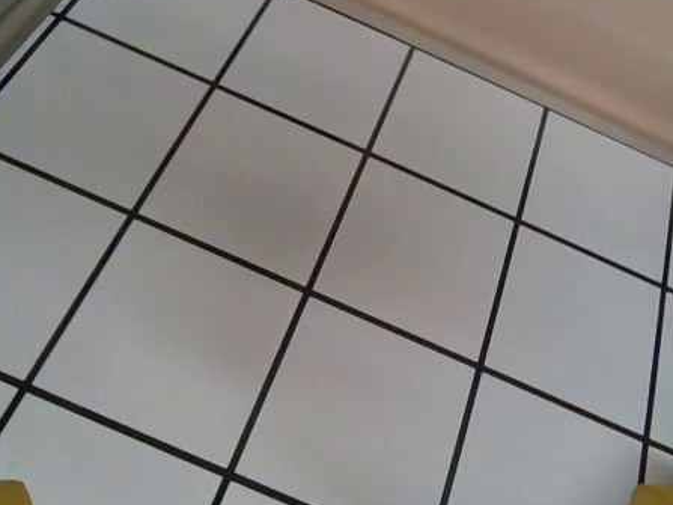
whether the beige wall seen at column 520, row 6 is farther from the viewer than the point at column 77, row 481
Yep
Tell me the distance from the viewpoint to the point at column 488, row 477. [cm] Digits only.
28.8
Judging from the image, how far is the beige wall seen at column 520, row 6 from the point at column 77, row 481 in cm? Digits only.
38.2
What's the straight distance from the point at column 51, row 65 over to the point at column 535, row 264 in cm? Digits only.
30.1
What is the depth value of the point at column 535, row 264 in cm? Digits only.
35.3
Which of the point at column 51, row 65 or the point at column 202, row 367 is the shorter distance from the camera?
point at column 202, row 367
